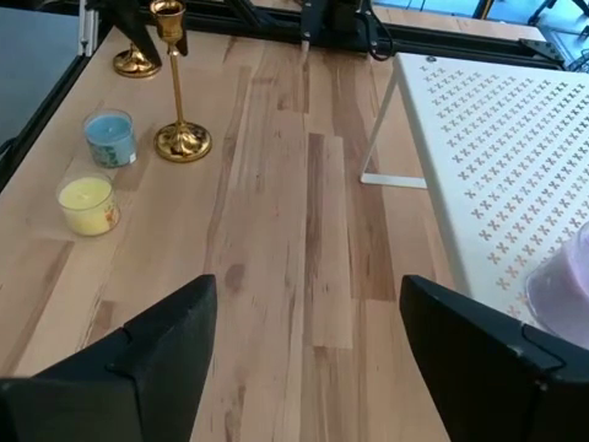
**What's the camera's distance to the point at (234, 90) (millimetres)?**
553 mm.

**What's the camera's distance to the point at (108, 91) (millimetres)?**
518 mm.

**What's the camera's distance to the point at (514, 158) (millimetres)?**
284 mm.

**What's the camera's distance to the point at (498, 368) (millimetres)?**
69 mm.

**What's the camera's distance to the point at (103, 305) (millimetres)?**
337 mm.

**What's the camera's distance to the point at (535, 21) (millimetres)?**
2859 mm.

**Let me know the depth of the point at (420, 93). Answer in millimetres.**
320 mm.

